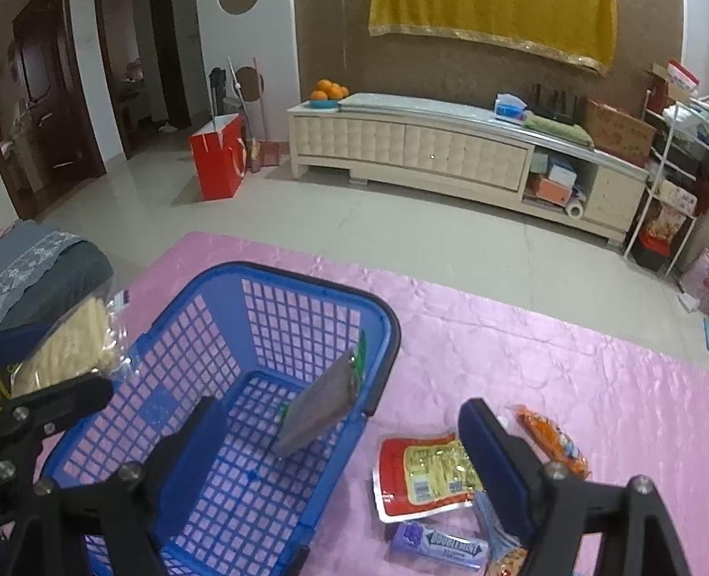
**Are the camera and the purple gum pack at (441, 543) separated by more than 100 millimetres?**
Yes

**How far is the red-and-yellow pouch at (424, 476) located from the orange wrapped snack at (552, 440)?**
129 millimetres

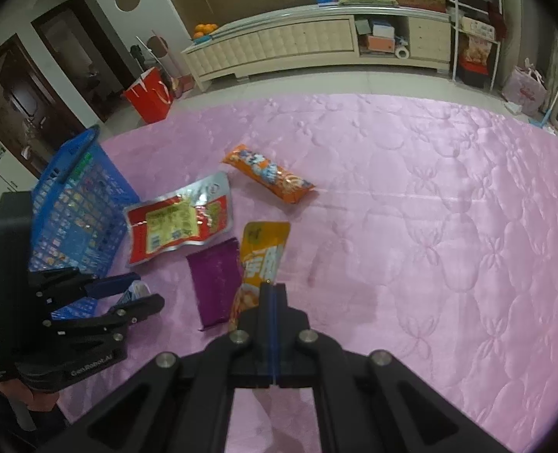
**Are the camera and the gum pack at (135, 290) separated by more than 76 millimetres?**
Yes

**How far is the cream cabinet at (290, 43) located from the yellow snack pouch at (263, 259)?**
1452 millimetres

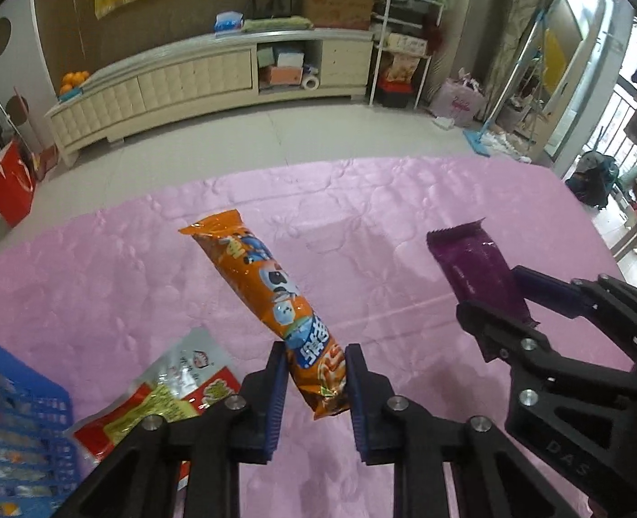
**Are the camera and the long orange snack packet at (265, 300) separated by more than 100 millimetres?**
No

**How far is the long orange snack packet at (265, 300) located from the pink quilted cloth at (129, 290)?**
174 millimetres

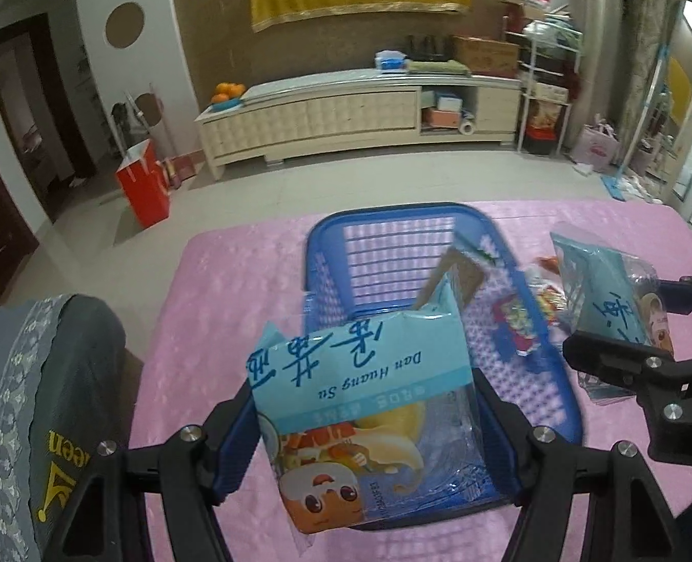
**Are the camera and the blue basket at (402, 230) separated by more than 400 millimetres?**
No

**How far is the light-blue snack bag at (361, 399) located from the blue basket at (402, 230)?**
241 millimetres

